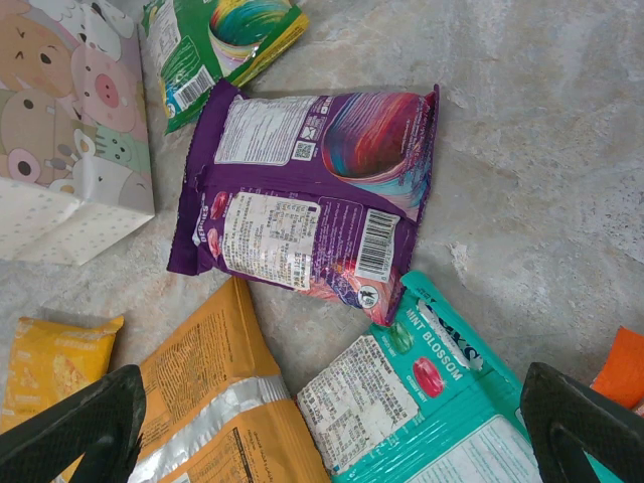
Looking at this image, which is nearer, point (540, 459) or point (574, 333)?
point (540, 459)

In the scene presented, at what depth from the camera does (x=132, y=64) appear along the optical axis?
1.150 feet

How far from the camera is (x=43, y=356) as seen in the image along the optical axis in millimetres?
315

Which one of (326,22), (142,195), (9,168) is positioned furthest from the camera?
(142,195)

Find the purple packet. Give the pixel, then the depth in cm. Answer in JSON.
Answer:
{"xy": [313, 211], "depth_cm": 20.9}

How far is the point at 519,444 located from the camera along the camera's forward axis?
15.5 centimetres

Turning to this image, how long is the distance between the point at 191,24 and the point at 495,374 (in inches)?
11.65

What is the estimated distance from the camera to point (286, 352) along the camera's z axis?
0.245m

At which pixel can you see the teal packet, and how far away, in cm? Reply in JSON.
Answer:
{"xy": [443, 404], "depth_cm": 17.3}

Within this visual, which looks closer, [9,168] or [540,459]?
[540,459]

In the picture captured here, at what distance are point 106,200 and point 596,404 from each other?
0.294 meters

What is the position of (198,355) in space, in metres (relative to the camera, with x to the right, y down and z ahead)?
(-0.077, 0.069, 0.239)

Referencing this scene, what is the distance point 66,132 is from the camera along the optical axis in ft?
0.871

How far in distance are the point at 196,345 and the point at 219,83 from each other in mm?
174

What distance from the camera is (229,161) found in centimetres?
24.4

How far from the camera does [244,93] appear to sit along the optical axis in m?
0.283

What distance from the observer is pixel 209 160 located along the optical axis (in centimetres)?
26.1

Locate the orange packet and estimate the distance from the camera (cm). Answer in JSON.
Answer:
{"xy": [212, 404], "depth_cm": 21.9}

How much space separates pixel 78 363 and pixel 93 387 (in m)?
0.268

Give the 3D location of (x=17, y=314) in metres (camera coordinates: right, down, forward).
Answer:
(-0.309, 0.072, 0.390)
